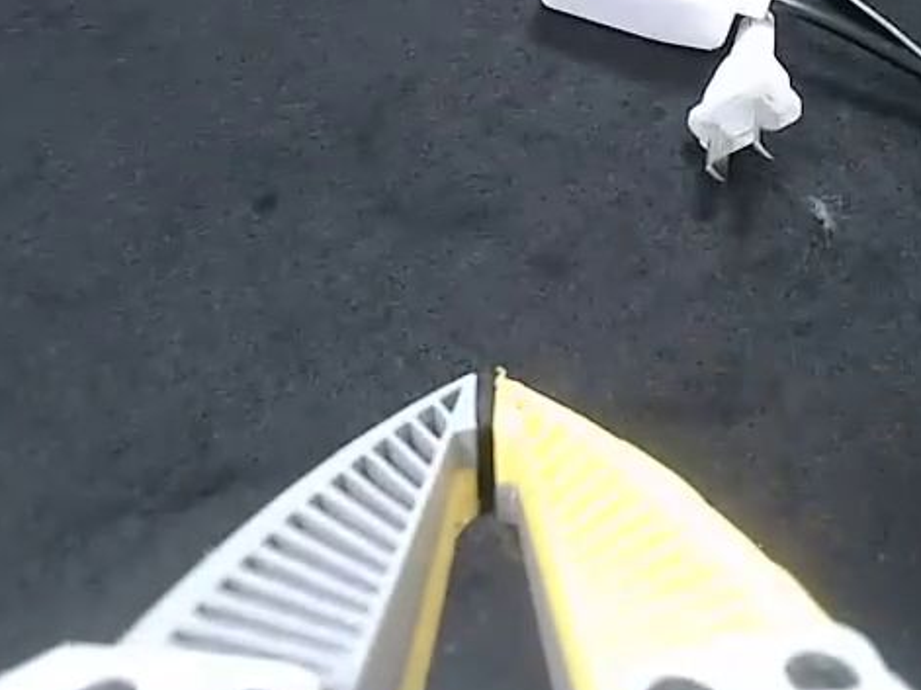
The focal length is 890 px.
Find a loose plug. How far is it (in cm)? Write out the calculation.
Location: (740, 104)
Opposite edges: (712, 77), (791, 124)
Apparent span = √((791 − 712)² + (124 − 77)²) = 92 px
Real span ≈ 2.2 cm
Depth = focal length × real span ÷ apparent span = 890 × 2.2 ÷ 92 = 21.3 cm
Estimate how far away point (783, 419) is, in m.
0.182
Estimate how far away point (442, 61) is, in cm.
21.9
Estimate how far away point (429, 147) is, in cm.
20.8
